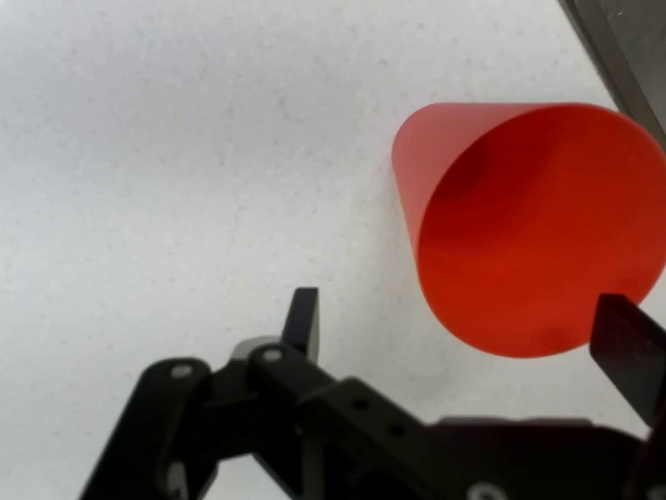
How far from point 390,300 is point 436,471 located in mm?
270

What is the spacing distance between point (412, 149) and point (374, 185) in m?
0.085

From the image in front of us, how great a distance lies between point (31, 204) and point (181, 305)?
0.338 feet

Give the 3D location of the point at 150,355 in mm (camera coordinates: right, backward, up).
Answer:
(-122, -349, -71)

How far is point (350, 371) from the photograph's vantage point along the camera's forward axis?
362 millimetres

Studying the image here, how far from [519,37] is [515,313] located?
16.8 cm

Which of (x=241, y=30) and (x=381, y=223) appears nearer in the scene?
(x=241, y=30)

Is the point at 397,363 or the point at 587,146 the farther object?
the point at 397,363

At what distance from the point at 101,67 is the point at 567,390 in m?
0.376

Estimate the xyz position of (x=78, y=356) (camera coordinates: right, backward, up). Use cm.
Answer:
(-16.8, -34.7, -7.0)

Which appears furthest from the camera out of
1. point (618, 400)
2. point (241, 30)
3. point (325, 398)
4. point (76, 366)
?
point (618, 400)

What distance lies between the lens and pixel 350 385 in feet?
0.319

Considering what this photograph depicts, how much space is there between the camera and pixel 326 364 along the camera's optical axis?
35.9cm

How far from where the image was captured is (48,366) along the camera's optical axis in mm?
349

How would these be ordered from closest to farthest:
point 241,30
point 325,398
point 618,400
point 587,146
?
point 325,398 < point 587,146 < point 241,30 < point 618,400

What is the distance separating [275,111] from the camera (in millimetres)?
293

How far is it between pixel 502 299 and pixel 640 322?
0.082 meters

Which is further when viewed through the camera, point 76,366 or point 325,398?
point 76,366

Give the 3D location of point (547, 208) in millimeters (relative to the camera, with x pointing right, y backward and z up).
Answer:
(101, -235, 19)

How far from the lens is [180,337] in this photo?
34.5cm

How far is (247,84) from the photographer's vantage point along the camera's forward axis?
0.287 m

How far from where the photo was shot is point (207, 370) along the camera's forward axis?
4.36 inches

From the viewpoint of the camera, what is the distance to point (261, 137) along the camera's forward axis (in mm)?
298
